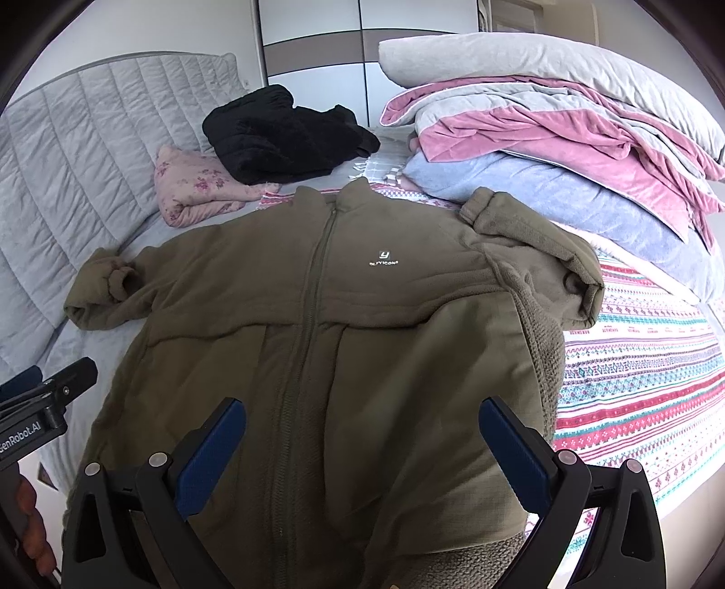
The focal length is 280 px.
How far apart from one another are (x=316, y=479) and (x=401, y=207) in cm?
43.7

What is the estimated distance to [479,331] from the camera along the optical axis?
0.189 meters

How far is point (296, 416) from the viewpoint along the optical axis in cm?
25.0

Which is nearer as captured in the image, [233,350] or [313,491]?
[313,491]

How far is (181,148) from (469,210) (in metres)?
0.904

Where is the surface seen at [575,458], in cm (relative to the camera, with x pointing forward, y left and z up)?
(5.9, -6.6, -4.4)

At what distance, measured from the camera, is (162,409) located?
22.9cm

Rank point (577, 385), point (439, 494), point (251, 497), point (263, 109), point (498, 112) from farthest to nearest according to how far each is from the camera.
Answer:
point (263, 109), point (498, 112), point (577, 385), point (251, 497), point (439, 494)

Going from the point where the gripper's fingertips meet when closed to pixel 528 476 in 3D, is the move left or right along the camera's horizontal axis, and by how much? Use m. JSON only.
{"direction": "right", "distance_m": 0.051}

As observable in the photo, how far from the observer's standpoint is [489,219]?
0.388 metres

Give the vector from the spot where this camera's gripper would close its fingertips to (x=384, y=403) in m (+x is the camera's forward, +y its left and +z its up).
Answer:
(0.092, -0.017, -0.034)

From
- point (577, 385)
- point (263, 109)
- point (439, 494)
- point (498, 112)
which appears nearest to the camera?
point (439, 494)

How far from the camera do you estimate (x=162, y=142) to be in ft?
1.895

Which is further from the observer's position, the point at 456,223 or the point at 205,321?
the point at 456,223

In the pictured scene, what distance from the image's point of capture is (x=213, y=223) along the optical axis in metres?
0.588

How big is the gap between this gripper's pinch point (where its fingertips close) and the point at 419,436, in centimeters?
7.2

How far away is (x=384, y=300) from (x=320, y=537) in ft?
0.876

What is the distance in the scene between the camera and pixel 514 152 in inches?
16.74

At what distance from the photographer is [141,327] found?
364 mm

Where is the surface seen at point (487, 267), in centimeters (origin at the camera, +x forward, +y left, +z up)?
(31.8, -15.6, 6.1)

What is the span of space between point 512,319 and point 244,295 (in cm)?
32.7

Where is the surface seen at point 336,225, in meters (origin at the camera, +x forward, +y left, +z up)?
(0.470, 0.044, 0.160)

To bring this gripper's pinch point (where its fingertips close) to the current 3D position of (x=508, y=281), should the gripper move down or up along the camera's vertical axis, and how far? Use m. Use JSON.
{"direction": "up", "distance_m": 0.074}

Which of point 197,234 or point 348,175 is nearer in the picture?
point 197,234

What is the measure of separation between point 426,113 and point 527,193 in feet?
0.856

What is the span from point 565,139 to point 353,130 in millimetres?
627

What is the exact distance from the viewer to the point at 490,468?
0.408 ft
